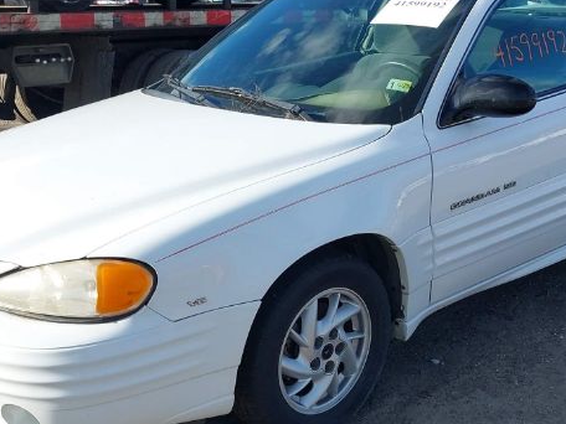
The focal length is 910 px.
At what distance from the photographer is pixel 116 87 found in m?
7.63

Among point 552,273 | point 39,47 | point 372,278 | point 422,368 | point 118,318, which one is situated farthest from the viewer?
point 39,47

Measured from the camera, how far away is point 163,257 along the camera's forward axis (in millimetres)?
2790

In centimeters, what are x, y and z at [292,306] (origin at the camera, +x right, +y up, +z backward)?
(3, -33, -313)

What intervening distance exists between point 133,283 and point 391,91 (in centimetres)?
149

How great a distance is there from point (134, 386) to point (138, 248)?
0.43 metres

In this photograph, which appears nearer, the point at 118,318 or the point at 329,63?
the point at 118,318

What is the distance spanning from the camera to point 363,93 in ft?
12.3

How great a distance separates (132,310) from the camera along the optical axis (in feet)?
9.04

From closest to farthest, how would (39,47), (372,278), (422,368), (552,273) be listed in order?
1. (372,278)
2. (422,368)
3. (552,273)
4. (39,47)

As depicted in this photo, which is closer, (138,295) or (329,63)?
(138,295)

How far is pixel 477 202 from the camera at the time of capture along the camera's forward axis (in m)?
3.80

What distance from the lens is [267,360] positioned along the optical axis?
10.1 feet

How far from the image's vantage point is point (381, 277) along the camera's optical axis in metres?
3.63

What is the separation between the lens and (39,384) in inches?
107

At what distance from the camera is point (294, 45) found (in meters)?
4.23

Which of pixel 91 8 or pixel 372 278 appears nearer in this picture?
pixel 372 278

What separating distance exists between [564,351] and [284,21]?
80.8 inches

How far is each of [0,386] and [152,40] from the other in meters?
5.28

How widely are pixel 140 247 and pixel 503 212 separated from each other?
180cm

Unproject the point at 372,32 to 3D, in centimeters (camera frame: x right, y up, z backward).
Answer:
(40, 79, -408)

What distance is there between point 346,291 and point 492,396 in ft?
2.96

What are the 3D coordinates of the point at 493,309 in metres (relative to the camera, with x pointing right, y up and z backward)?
(1.10, -0.51, -4.71)
